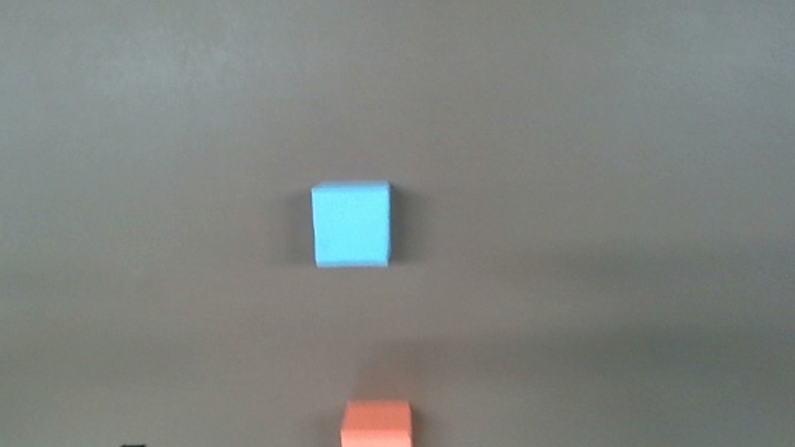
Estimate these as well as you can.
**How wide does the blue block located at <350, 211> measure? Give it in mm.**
Around 61 millimetres across.

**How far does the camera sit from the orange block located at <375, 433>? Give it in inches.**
It's roughly 18.9 inches from the lens.

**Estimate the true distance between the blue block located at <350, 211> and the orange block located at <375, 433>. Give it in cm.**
Estimated: 19.8 centimetres.

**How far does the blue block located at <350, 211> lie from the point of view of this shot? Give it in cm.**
43.5 centimetres from the camera.

